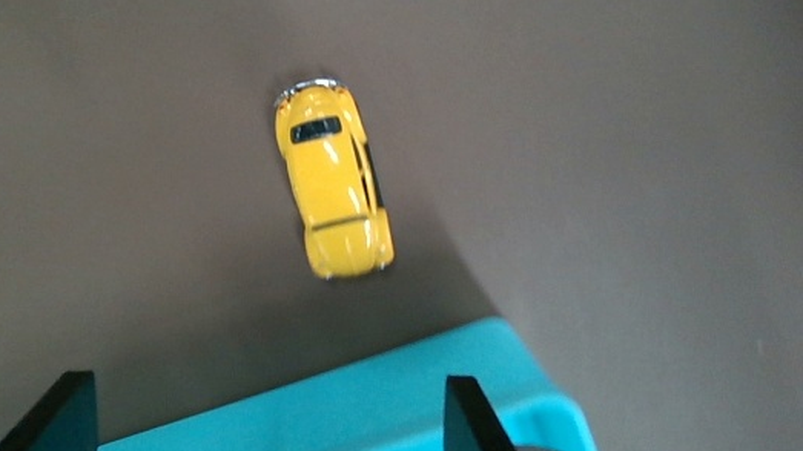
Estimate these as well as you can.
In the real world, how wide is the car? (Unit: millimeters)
About 45 millimeters
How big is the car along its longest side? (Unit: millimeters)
About 108 millimeters
